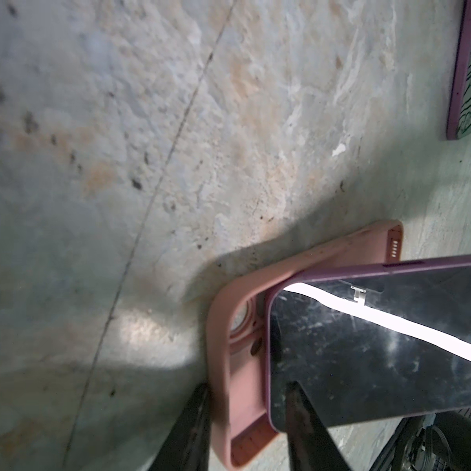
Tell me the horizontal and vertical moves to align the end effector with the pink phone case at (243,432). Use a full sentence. The gripper is lined up with the pink phone case at (243,432) once it moves 1 millimetre to the left and 29 millimetres down.
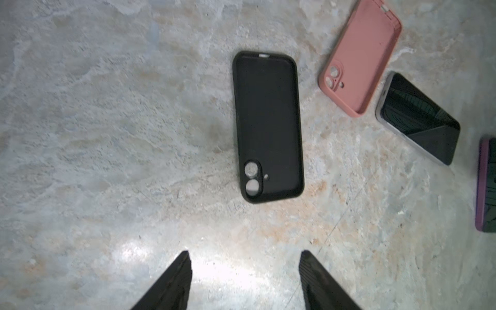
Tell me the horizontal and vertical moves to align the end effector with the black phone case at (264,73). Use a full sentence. The gripper is lined up with the black phone case at (264,73) once it moves 25 millimetres to the right and 81 millimetres up.
